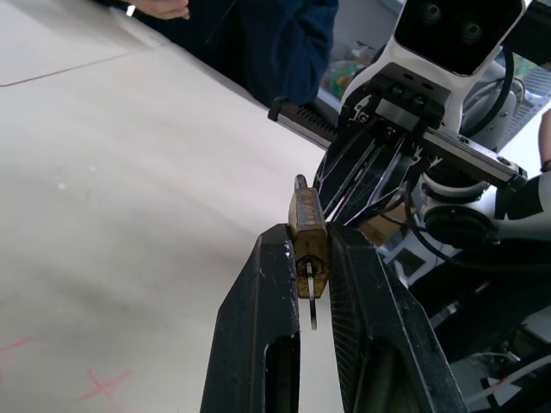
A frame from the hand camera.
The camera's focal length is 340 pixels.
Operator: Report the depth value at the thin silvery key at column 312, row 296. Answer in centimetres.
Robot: 9.4 cm.
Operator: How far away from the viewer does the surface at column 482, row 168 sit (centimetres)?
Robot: 14.9 cm.
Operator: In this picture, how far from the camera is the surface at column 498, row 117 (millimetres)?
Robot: 237 mm.
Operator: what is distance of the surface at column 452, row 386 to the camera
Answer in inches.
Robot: 2.2 in.
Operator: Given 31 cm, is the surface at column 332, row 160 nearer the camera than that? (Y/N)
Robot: Y.
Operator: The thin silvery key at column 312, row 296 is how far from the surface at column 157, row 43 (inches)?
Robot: 25.4 in.
